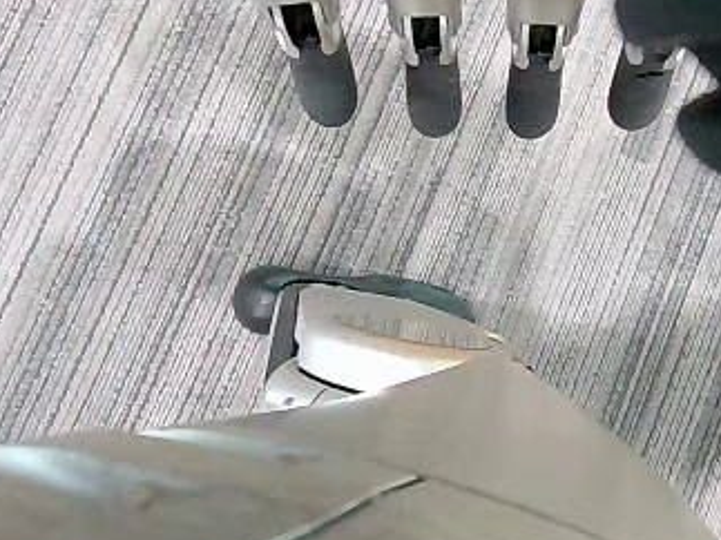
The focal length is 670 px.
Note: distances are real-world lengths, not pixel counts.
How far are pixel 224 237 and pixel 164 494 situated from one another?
1.472ft

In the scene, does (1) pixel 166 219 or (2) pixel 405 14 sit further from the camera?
(1) pixel 166 219

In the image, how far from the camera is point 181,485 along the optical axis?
0.448 feet

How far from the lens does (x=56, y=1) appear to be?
56.3 cm

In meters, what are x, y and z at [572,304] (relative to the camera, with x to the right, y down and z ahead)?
(0.179, 0.031, 0.549)

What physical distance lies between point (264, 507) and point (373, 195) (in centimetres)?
44.2

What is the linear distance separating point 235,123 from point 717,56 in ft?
1.741

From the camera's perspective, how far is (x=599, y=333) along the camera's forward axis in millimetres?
549

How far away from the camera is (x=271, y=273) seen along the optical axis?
0.565 metres

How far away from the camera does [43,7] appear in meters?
0.563

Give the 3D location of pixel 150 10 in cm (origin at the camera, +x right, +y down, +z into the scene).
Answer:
(-15.8, -20.2, 56.0)

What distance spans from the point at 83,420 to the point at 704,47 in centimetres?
59.7

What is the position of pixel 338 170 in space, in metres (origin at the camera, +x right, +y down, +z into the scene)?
(-0.016, -0.080, 0.561)

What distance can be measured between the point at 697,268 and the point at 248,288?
1.239 feet

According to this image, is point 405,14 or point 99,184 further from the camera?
point 99,184

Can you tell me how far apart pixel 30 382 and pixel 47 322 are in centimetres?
4.8

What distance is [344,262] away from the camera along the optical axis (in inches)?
22.26

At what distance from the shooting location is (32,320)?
58.4 centimetres

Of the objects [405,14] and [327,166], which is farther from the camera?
[327,166]

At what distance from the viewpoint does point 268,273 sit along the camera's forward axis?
0.565 m

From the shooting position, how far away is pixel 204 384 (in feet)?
1.909
